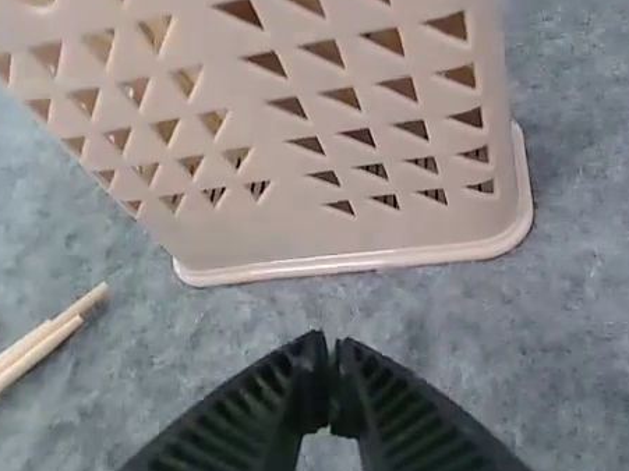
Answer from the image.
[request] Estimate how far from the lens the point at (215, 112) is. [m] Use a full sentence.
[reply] In this image, the depth of the point at (215, 112) is roughly 0.179 metres.
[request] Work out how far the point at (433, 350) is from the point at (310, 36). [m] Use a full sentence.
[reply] The real-world distance between the point at (433, 350) and the point at (310, 36) is approximately 0.106 metres.
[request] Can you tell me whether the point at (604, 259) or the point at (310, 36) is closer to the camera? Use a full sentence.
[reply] In the comparison between the point at (604, 259) and the point at (310, 36), the closer to the camera is the point at (310, 36).
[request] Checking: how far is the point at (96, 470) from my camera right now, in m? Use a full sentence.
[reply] From where the picture was taken, the point at (96, 470) is about 0.219 metres away.
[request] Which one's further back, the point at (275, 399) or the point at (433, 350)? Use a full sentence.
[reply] In this photo, of the point at (275, 399) and the point at (433, 350), the more distant one is the point at (433, 350).
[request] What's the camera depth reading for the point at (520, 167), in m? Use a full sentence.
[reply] The camera is separated from the point at (520, 167) by 0.229 metres.
